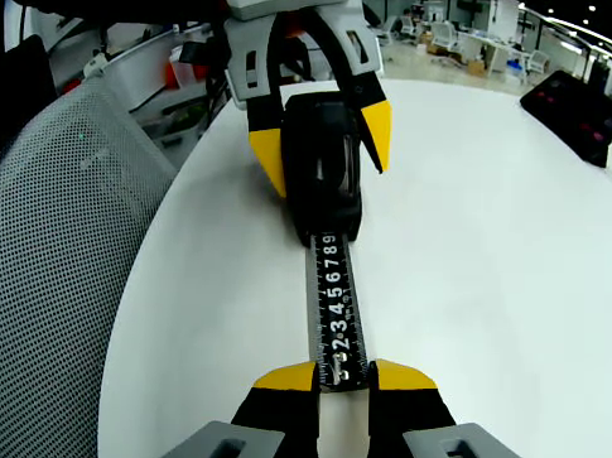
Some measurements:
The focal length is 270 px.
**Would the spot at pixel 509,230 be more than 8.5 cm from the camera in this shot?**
yes

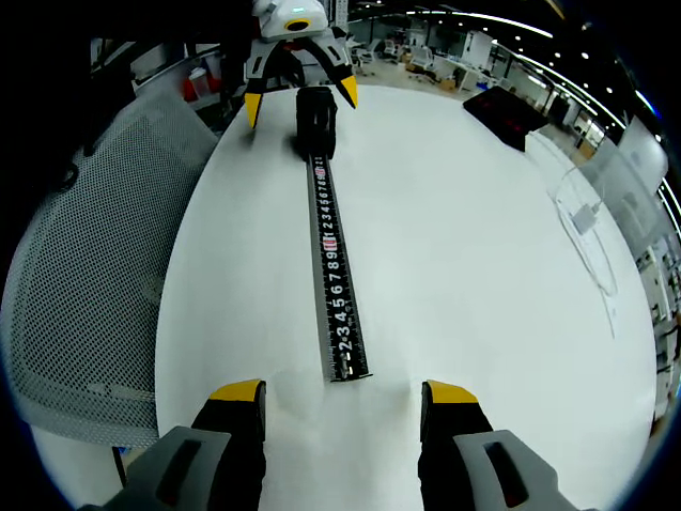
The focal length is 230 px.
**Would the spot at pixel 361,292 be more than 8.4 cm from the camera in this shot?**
yes

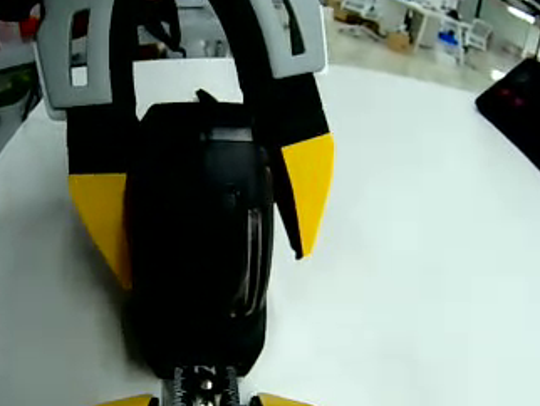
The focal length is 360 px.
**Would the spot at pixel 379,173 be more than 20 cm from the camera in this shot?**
yes

